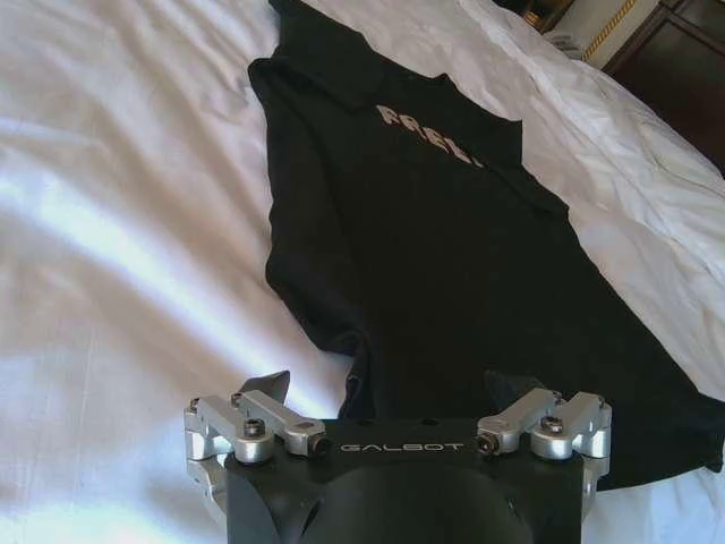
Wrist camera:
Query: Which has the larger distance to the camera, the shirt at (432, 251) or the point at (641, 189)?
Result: The point at (641, 189)
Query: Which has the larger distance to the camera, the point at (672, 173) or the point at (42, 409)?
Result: The point at (672, 173)
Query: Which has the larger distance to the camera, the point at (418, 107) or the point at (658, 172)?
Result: The point at (658, 172)
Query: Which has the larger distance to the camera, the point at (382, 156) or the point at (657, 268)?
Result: The point at (657, 268)
